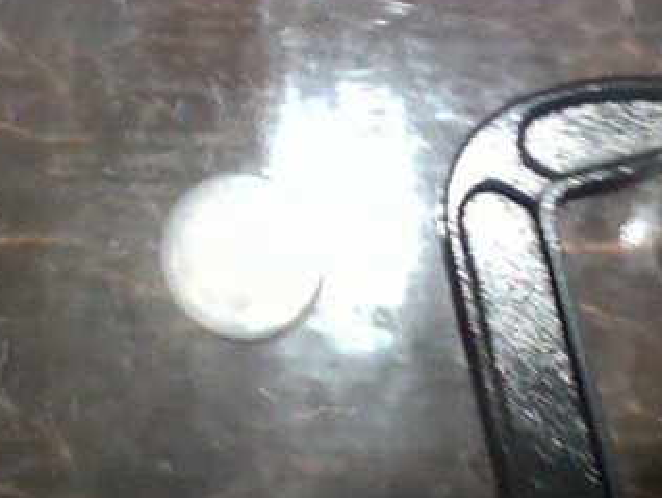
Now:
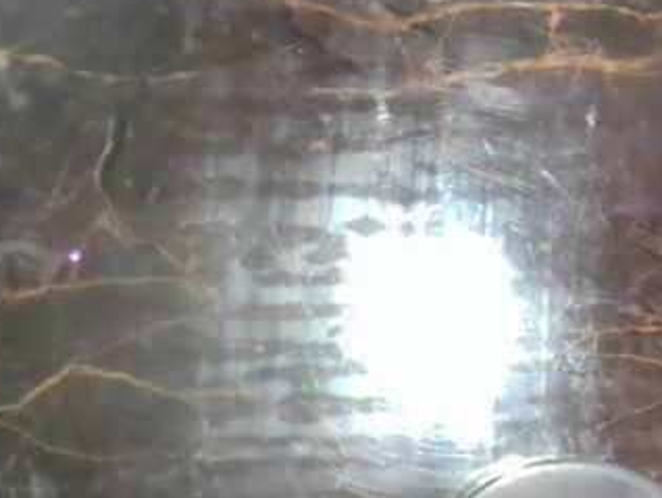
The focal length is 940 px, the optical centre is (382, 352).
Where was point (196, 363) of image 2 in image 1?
[52, 122]
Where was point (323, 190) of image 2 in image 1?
[125, 26]
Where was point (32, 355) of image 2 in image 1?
out of view
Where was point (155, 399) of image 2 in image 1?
[29, 141]
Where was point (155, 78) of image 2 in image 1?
out of view
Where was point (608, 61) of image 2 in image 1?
out of view
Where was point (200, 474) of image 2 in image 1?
[54, 183]
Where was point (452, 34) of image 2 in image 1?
out of view
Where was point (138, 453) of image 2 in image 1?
[20, 170]
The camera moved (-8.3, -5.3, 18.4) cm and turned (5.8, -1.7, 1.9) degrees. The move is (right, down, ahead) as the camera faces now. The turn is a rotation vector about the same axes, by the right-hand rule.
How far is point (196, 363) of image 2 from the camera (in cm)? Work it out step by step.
In image 1: (52, 122)
Lens distortion: small
Without the rotation = (52, 122) rotated by (-5.8, 1.7, -1.9) degrees = (83, 233)
Shift in y = 233 - 363 = -130 px
Pixels from centre = 233 - 352 = -119 px
Depth = (focal length · move down - pixels from centre · move ahead) / shift = (940 · (-5.3) - (-119) · 18.4) / (-130) = (-4982 - (-2189.6)) / (-130) = -2792.4 / (-130) = 21.5 cm
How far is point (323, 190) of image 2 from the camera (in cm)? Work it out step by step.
In image 1: (125, 26)
Lens distortion: small
Without the rotation = (125, 26) rotated by (-5.8, 1.7, -1.9) degrees = (153, 139)
Shift in x = 153 - 323 = -170 px
Pixels from centre = 153 - 382 = -229 px
Depth = (focal length · move right - pixels from centre · move ahead) / shift = (940 · (-8.3) - (-229) · 18.4) / (-170) = (-7802 - (-4213.6)) / (-170) = -3588.4 / (-170) = 21.1 cm
